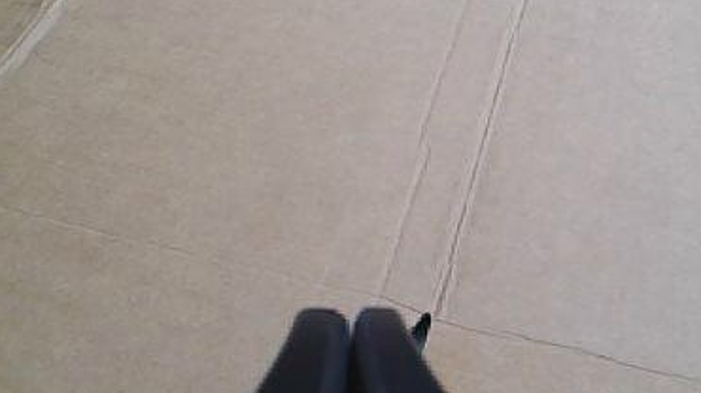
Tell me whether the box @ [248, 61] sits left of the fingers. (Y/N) Y
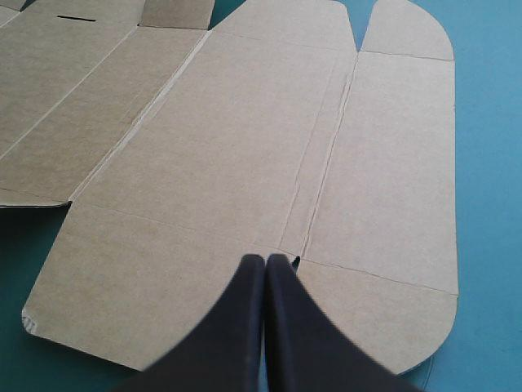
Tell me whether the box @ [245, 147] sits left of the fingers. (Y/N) Y
